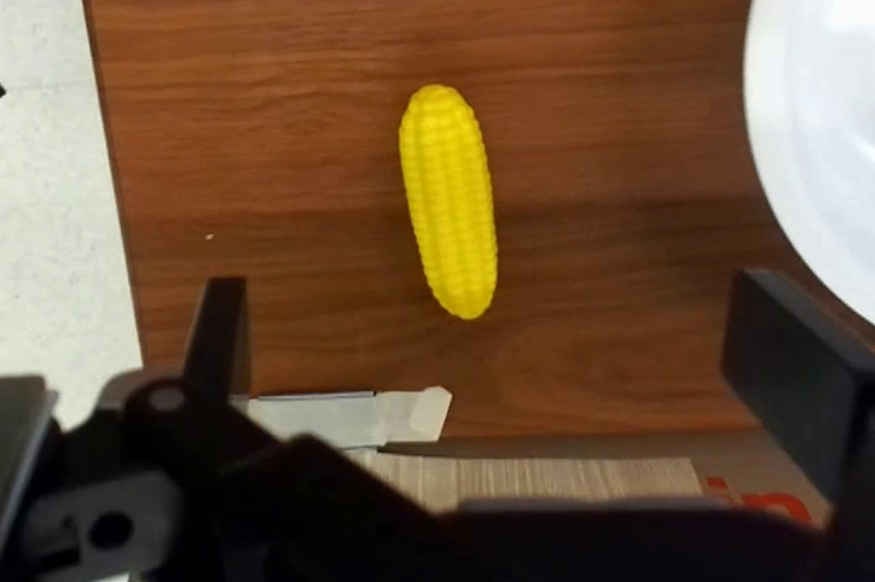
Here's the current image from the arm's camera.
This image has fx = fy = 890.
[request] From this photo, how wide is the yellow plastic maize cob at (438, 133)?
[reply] The yellow plastic maize cob at (438, 133): about 2.9 centimeters.
